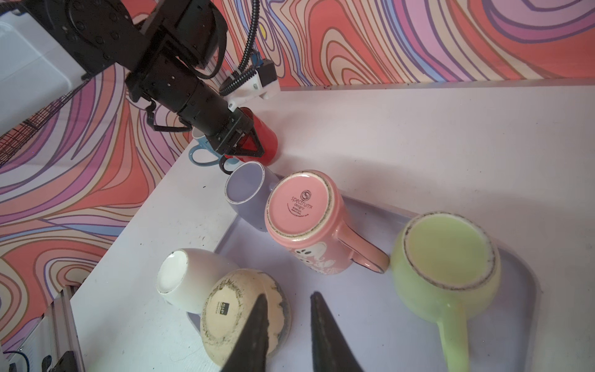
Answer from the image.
Is the point at column 472, row 45 more in the foreground than the point at column 365, row 31?
=> Yes.
Tell me the distance from the viewpoint to the lilac tray located at column 370, row 306. Give it in centimeters. A rough figure will do. Reply in plain English.
=> 24 centimeters or so.
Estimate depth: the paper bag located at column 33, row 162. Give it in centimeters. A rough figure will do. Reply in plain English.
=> This image doesn't seem to have a paper bag in it.
Where along the depth axis is the point at column 70, row 253, counting from the camera? Give it in centimeters. A rough figure will do. Reply in plain English.
=> 55 centimeters, roughly.
